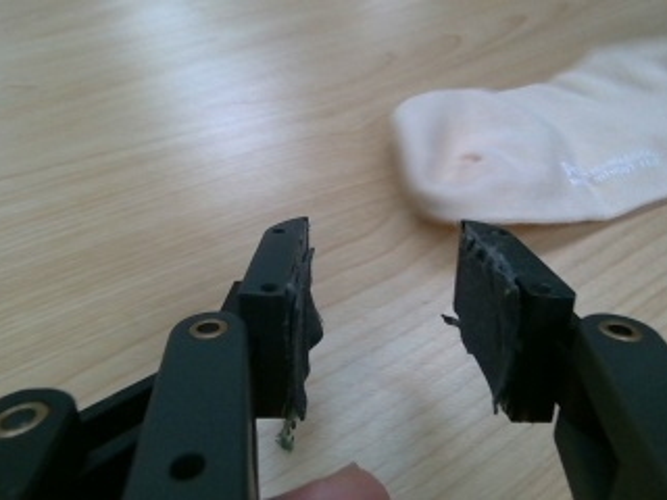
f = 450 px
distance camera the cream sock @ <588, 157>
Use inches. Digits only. 7
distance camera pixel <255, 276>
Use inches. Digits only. 3
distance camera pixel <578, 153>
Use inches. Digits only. 7
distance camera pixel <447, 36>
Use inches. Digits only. 10
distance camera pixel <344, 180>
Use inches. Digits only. 7
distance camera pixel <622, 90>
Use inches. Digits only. 9
